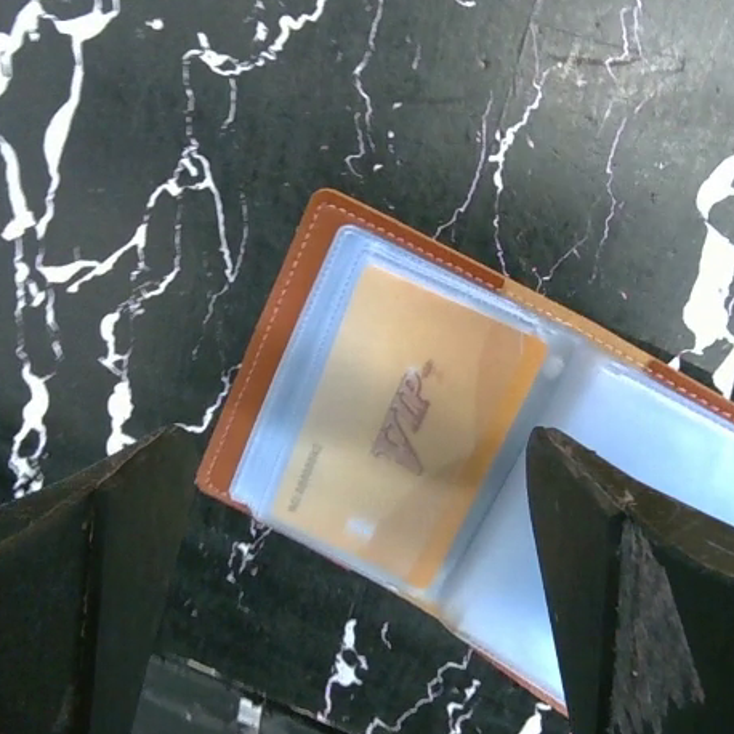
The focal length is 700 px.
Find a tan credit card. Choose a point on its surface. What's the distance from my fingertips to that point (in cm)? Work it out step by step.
Where the fingertips would meet: pixel (353, 443), depth ≈ 14.9 cm
Tan credit card: pixel (430, 371), depth ≈ 19.2 cm
Ahead = object depth - fingertip depth = 19.2 - 14.9 = 4.3 cm
Right of the fingertips ≈ 1.9 cm
Down from the fingertips ≈ -1.5 cm
Distance = √(ahead² + right² + down²) = √(4.3² + 1.9² + (-1.5)²) = 4.9 cm
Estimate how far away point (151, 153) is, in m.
0.206
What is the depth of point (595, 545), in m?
0.100
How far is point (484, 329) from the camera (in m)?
0.186
